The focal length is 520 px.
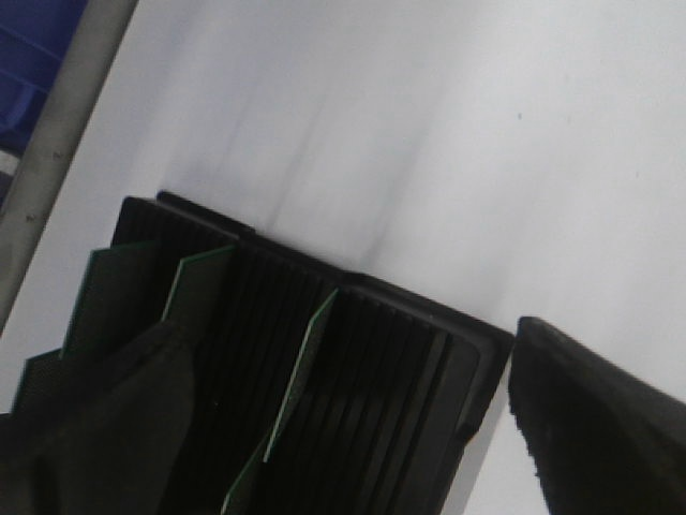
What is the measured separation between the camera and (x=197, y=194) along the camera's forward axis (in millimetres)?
378

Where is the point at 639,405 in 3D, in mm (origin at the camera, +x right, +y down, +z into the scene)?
(42, 24, 75)

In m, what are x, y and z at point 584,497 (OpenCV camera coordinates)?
(0.038, 0.042, 0.084)

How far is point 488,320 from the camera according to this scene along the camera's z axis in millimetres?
277

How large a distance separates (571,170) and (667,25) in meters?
0.085

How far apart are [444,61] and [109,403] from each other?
0.284m

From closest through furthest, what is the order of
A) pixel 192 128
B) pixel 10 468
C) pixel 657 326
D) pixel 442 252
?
pixel 10 468 < pixel 657 326 < pixel 442 252 < pixel 192 128

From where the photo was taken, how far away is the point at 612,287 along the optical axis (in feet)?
0.835

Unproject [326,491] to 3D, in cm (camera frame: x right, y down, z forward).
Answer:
(-0.9, 13.1, 27.0)

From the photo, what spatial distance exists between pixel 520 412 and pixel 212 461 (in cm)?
24.3

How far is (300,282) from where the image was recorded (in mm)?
291

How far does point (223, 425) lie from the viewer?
0.303m

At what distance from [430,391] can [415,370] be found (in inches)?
0.45

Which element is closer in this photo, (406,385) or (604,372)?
(604,372)

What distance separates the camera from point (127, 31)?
44.5 centimetres

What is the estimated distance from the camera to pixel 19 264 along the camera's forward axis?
43.5cm

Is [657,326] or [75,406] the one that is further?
[657,326]

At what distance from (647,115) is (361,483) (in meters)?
0.230

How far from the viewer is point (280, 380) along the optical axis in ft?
0.946

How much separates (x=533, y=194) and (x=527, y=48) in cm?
8.4

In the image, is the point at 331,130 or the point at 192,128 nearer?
the point at 331,130

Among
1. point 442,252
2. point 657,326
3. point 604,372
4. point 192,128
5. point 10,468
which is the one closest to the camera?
point 10,468

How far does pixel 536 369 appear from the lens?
0.100m
